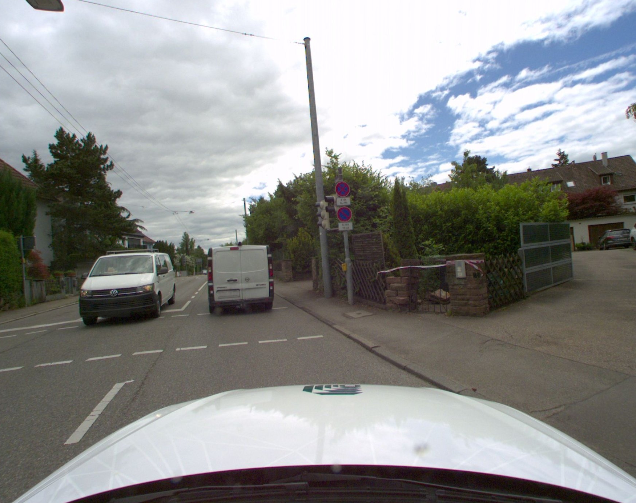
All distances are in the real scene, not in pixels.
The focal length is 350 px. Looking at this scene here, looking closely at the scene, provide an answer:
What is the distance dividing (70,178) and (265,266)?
25.7 m

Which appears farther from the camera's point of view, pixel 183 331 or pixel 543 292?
pixel 543 292

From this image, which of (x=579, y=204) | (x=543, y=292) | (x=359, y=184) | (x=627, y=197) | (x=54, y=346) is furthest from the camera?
(x=627, y=197)

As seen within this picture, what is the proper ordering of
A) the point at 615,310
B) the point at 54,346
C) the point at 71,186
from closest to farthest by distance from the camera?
the point at 615,310 → the point at 54,346 → the point at 71,186

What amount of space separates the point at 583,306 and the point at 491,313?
1.74m

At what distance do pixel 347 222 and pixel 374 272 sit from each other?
1.69m

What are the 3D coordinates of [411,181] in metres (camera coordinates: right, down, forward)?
(5.99, -4.39, 22.29)

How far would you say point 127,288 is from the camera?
9.35 m

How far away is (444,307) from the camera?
7.81 m

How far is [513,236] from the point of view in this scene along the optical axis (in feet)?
32.1

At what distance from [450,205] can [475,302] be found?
16.9ft

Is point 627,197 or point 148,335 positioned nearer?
point 148,335

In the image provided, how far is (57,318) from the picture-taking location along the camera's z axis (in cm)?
1200

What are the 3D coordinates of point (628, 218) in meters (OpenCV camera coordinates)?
(25.62, -2.67, 28.27)

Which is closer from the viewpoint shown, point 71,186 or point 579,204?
point 71,186

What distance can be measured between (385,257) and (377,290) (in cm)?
94

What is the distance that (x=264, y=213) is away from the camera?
32.0 meters

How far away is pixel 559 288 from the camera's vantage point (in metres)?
8.98

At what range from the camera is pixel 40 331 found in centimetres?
941

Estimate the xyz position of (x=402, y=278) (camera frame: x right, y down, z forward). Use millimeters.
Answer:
(1940, 602, 7987)

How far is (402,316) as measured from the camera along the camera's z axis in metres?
7.50

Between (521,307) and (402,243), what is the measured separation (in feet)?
11.7

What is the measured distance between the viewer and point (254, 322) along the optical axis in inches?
330
